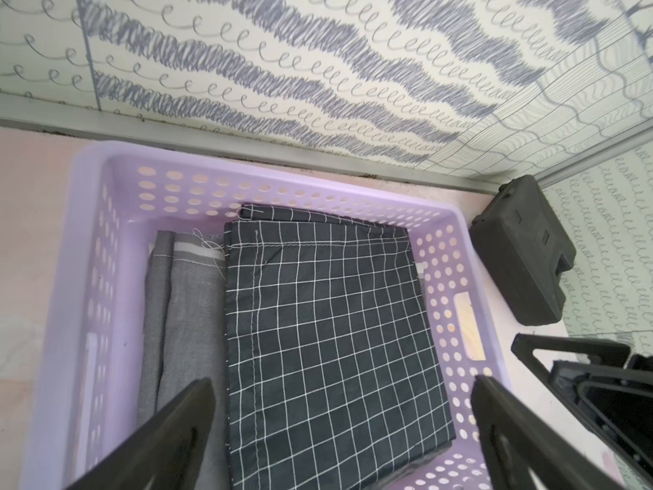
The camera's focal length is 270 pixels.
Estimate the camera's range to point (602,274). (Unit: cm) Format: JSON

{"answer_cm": 52.5}

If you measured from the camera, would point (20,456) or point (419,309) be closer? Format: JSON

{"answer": "point (20,456)"}

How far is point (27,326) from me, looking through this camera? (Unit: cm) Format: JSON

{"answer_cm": 17.8}

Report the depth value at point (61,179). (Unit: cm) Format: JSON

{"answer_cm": 20.6}

